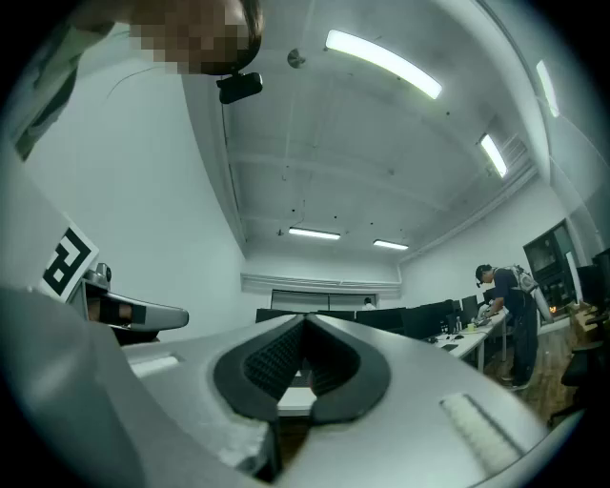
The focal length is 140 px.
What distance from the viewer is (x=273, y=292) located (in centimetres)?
410.0

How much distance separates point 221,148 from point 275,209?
1794mm

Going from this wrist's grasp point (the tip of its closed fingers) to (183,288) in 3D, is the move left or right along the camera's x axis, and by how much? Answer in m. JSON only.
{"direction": "left", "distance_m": 1.179}

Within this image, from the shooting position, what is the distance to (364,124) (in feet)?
5.670

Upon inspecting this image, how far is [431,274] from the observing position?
334.3 cm

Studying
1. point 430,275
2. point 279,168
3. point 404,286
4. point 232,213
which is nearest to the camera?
point 279,168

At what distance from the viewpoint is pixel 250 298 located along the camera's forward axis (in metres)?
3.694

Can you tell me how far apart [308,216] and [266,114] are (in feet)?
7.654

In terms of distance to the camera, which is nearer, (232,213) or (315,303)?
(232,213)

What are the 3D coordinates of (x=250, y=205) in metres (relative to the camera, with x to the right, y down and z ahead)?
(-1.327, -0.940, 3.285)

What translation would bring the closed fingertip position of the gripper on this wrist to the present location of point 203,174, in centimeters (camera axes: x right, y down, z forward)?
(-114.2, -83.9, 123.0)

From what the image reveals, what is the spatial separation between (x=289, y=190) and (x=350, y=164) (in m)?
1.306

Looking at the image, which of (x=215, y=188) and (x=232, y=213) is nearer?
(x=215, y=188)

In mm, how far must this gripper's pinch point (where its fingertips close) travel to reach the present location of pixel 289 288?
4029

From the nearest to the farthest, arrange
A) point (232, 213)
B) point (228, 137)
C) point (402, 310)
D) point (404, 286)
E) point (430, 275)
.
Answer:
point (402, 310) → point (228, 137) → point (232, 213) → point (430, 275) → point (404, 286)

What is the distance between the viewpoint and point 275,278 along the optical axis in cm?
379.7

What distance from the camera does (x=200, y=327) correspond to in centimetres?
138.5

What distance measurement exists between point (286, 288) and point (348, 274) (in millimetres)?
1901

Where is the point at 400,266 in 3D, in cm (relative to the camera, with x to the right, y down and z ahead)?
(337.7, 78.0, 452.9)

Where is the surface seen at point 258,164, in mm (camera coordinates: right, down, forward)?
(-861, -1483, 2402)

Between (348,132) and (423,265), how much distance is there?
4187 millimetres

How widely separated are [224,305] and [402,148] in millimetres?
4169

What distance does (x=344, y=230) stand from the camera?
3896 millimetres

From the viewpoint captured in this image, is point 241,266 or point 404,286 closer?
point 241,266

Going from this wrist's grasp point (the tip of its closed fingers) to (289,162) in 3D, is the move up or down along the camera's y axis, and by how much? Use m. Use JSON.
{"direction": "up", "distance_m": 1.418}

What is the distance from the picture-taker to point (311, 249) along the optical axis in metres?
4.429

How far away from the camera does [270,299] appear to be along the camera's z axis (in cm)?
379.7
